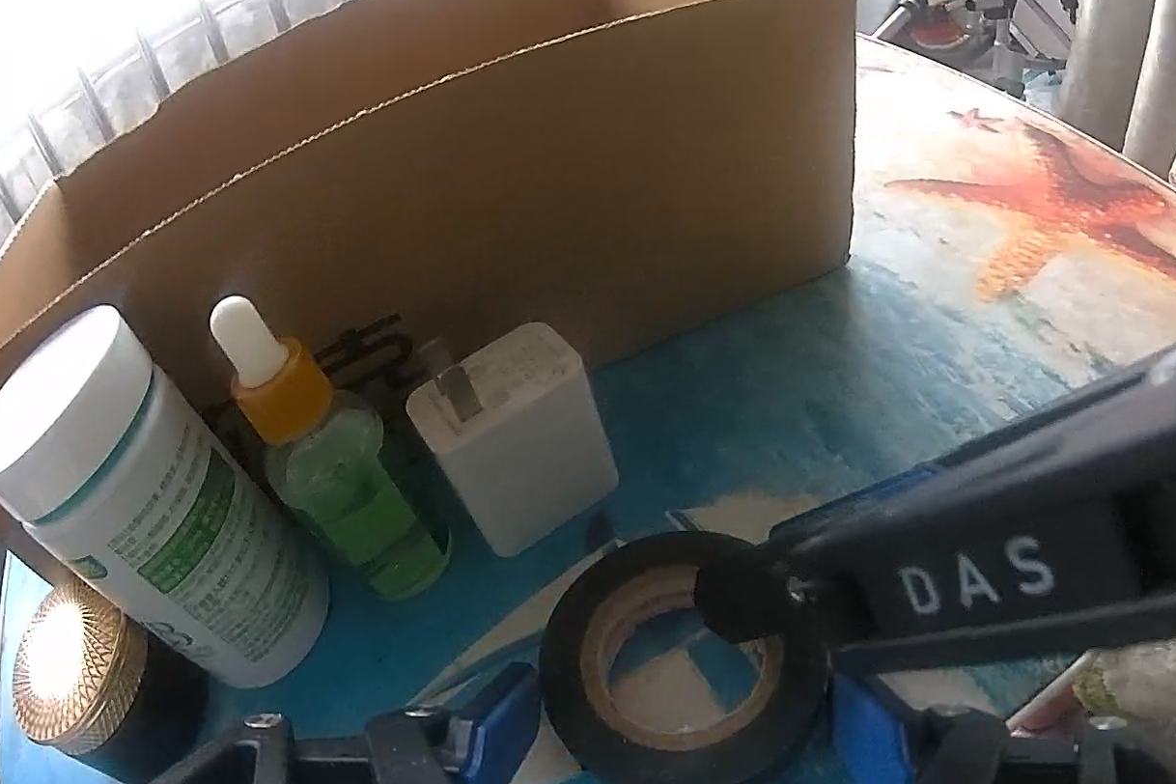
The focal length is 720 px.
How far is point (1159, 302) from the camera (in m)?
0.22
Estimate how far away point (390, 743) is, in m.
0.09
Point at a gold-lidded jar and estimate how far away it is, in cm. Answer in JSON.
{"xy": [79, 671], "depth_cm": 12.8}
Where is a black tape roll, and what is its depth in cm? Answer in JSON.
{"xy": [687, 700], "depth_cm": 16.0}
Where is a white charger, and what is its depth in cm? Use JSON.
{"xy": [518, 439], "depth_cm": 17.2}
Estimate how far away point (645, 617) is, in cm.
16.7
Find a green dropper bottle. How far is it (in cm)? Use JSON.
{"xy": [340, 478], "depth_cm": 15.3}
